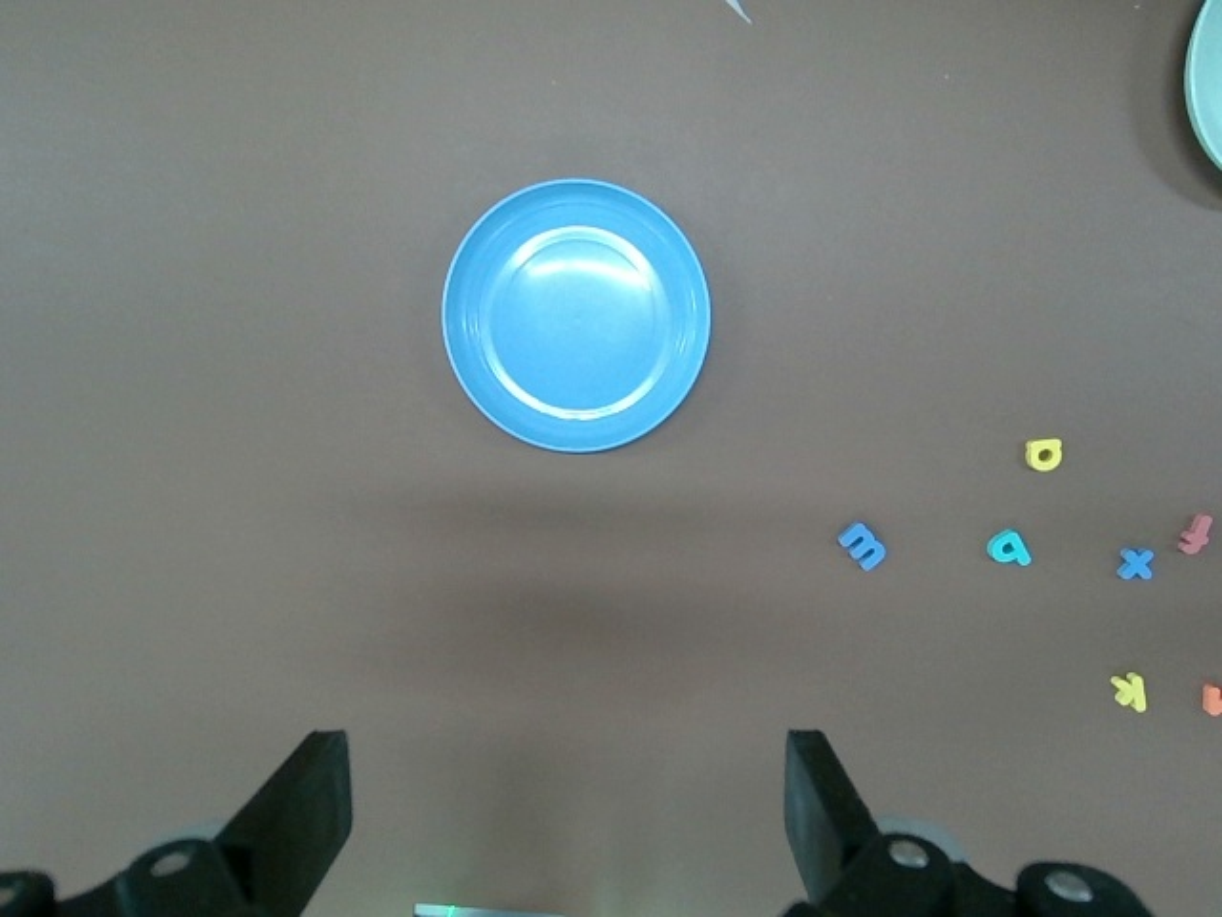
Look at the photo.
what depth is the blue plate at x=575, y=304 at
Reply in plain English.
The distance between the lens and the blue plate at x=575, y=304 is 55.8 cm.
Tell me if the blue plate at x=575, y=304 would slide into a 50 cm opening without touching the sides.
yes
